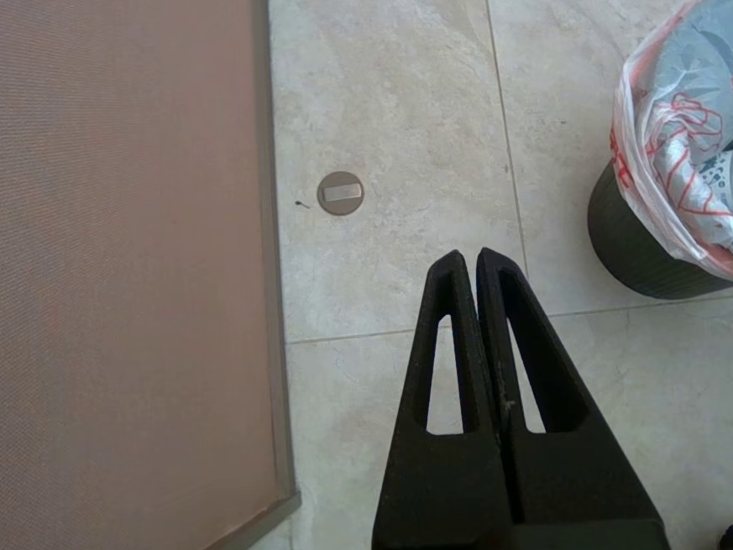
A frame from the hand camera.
Does the bag at (678, 152) fall at a range of less than 20 centimeters from the camera?
1) Yes
2) No
Answer: 2) No
What's the length of the vector from the surface at (677, 172) to the bag at (678, 152)?
1) 1.5 centimeters
2) 2.7 centimeters
Answer: 1) 1.5 centimeters
Let me know the depth of the surface at (677, 172).
1) 19.1 centimeters
2) 9.7 centimeters
3) 37.6 centimeters
Answer: 3) 37.6 centimeters
Could you estimate how far the surface at (331, 305) is from the camera?
1) 67.1 centimeters
2) 38.1 centimeters
Answer: 1) 67.1 centimeters
Tell me if the surface at (217, 476) is farther away than the surface at (70, 307).
1) Yes
2) No
Answer: 1) Yes
Depth difference? the surface at (343, 193) vs. the surface at (97, 50).
1) 18.0 centimeters
2) 30.3 centimeters
Answer: 2) 30.3 centimeters
